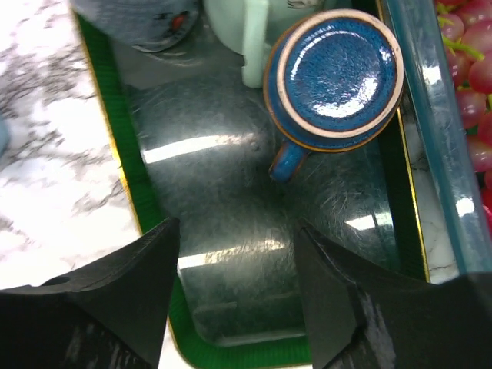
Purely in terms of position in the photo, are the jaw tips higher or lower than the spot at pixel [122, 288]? higher
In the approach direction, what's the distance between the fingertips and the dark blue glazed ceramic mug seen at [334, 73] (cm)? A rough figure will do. ~3 cm
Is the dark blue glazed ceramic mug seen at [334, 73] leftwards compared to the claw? no
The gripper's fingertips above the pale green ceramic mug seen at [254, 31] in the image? no
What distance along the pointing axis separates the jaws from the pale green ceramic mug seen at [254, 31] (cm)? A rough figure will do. ~8 cm
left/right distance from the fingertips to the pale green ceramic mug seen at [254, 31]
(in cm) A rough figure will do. right by 1 cm
